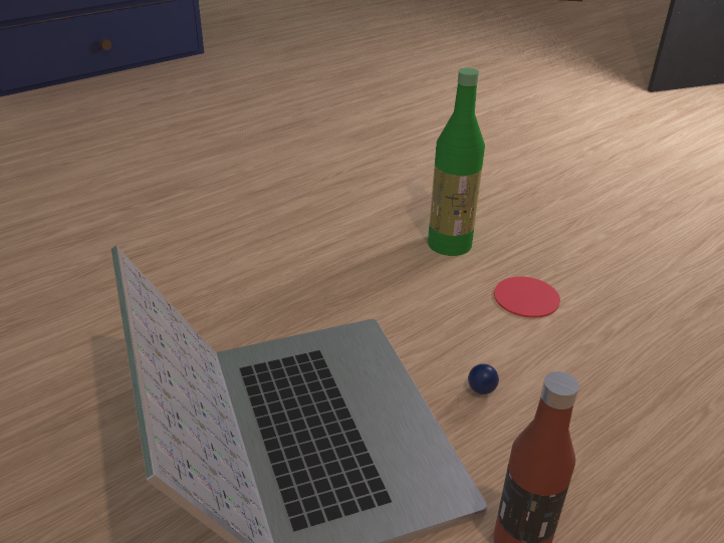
How far is the bottle at pixel (457, 174) from me, looking through this camera?
111.2cm
How long would a straight line from the laptop at pixel (289, 437) to the coaster at pixel (526, 297) be?
45.0cm
Camera-to-spot at (462, 254) range?
120.3cm
The coaster at pixel (526, 297): more than 80cm from the lens or not? (yes/no)
yes
